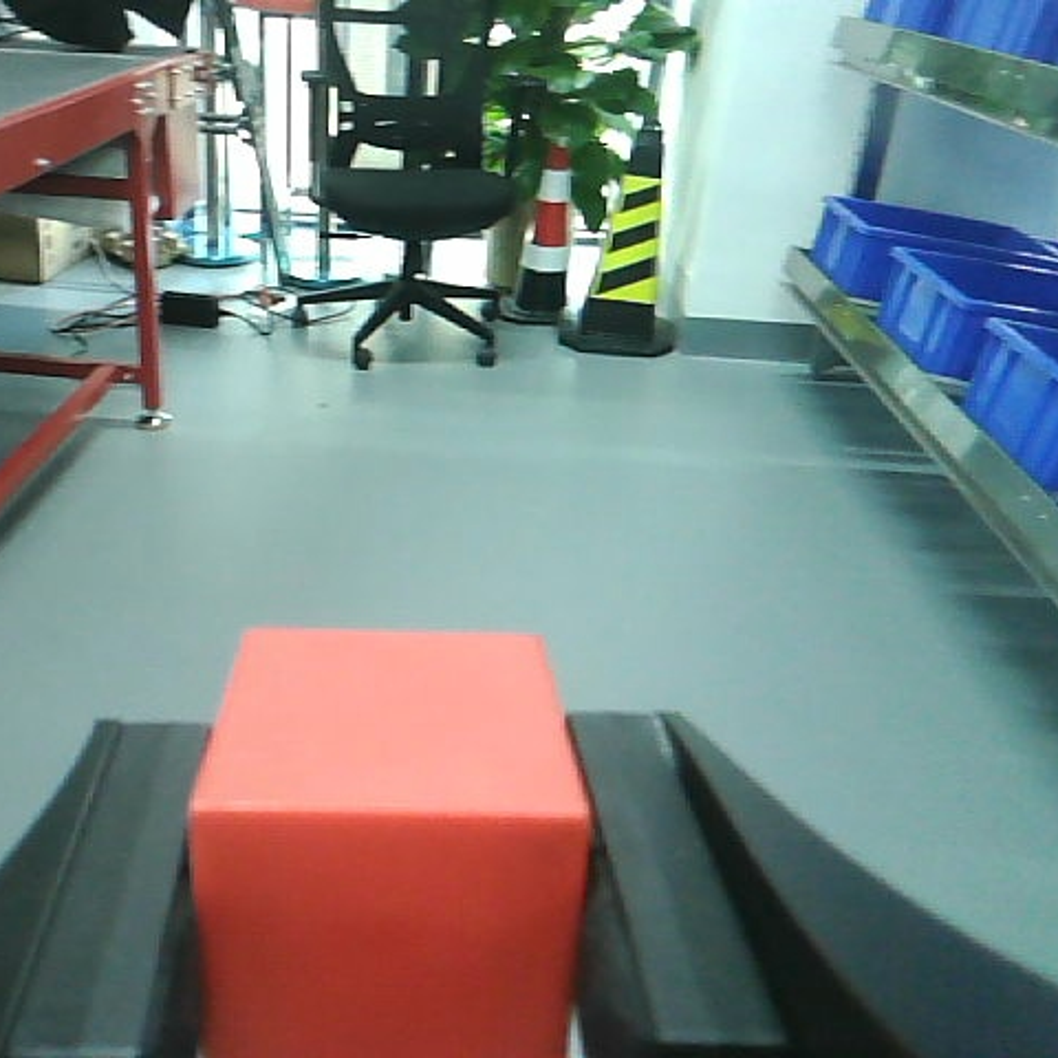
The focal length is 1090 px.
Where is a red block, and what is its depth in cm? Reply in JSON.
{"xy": [391, 810], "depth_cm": 8.9}
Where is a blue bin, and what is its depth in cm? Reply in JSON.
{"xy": [1023, 395], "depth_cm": 169.1}
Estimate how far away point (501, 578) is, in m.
2.028
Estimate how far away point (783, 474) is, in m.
2.434
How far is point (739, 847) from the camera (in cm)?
8.7
